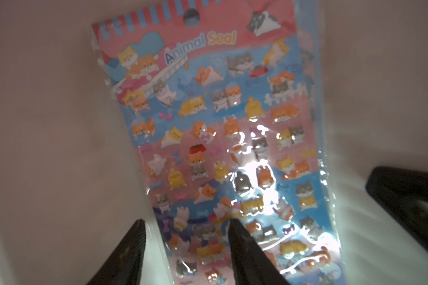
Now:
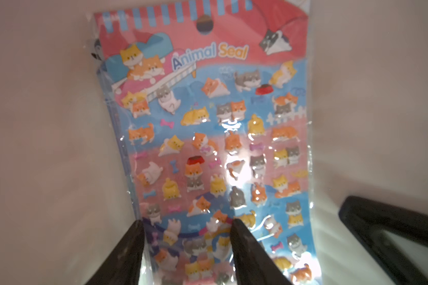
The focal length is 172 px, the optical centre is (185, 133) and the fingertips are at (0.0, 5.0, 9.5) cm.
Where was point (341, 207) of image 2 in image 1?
[367, 180]
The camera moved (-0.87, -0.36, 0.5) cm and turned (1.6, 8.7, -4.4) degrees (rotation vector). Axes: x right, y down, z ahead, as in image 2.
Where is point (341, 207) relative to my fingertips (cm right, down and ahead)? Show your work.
In image 1: (367, 180)
Lens distortion: small
With the camera's turn undone = (367, 180) rotated by (-1.6, -8.7, 4.4) degrees = (317, 190)
Parallax in x = 317 - 341 = -24 px
Pixels from centre = 317 - 185 = 132 px
Depth = (focal length * move right - pixels from centre * move ahead) / parallax = (172 * (-0.87) - 132 * 0.5) / (-24) = (-149.64 - 66) / (-24) = -215.64 / (-24) = 9.0 cm
Right of the camera: about 8.2 cm
Down from the camera: about 3.6 cm
From the fingertips = (right, down, depth) - fingertips = (8.2, 3.6, 9.0) - (0.0, 5.0, 9.5) = (8.2, -1.4, -0.5) cm
Would closing now pinch that exact spot? no
